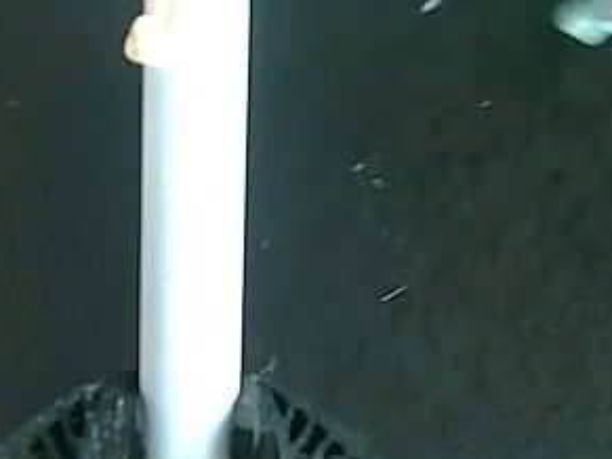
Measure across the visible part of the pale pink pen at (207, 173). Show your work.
Actual span ≈ 1.4 cm
Edge pixels: (141, 172), (244, 174)
Span in pixels = √((244 − 141)² + (174 − 172)²) = 103 px
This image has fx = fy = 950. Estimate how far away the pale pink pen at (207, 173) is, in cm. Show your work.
Distance from the camera = focal length × actual span ÷ span in pixels = 950 × 1.4 ÷ 103 = 12.9 cm
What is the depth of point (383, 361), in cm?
29.0
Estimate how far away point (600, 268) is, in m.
0.29
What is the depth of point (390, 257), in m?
0.29
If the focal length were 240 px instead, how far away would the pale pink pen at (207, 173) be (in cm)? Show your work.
Distance from the camera = focal length × actual span ÷ span in pixels = 240 × 1.4 ÷ 103 = 3.3 cm
